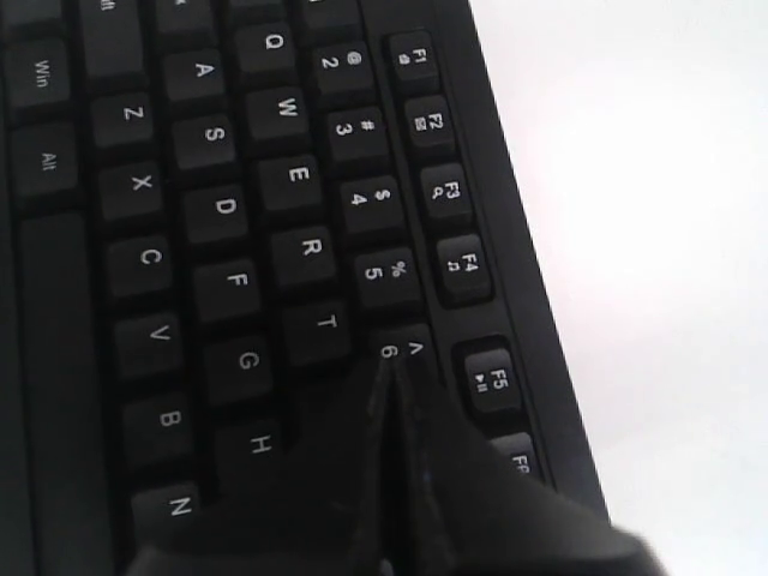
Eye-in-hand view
Moving straight along its axis, the tool tip reaches the level of the keyboard at pixel (216, 204) after 41 mm.
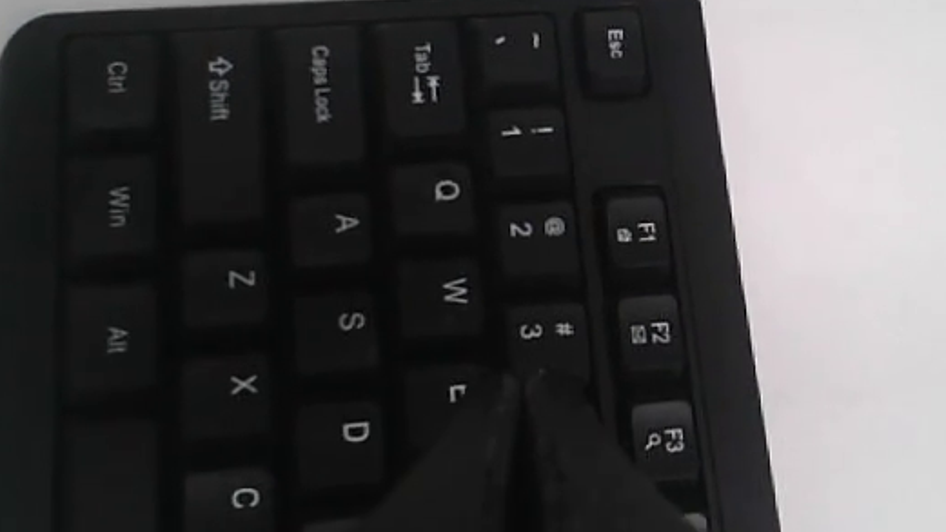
Moving straight along its axis, the tool tip reaches the level of the keyboard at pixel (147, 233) after 51 mm.
